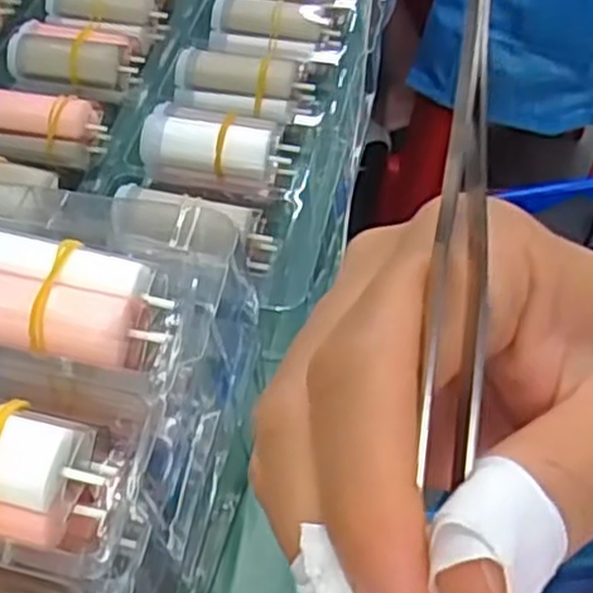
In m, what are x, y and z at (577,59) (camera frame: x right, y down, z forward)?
(0.335, -0.289, 1.073)

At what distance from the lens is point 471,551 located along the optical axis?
0.387 ft

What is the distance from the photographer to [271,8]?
0.45m

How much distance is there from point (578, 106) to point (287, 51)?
0.78 metres

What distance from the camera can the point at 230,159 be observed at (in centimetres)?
37.4

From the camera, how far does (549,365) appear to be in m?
0.16

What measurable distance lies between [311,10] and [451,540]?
0.38 m

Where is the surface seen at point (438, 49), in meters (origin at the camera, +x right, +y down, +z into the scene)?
(0.176, -0.317, 1.102)

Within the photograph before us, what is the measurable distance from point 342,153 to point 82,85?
0.467 feet

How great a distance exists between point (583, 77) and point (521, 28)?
0.11 meters

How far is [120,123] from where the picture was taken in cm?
42.2

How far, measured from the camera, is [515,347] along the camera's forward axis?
0.16 metres

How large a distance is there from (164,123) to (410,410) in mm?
280

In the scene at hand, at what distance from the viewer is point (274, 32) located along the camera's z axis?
44.4cm

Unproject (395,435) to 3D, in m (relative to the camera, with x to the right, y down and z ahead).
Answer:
(0.014, 0.021, 0.129)

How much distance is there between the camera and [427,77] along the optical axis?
112.8 cm

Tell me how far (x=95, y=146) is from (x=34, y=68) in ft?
0.22

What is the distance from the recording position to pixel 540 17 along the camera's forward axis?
102.7 cm
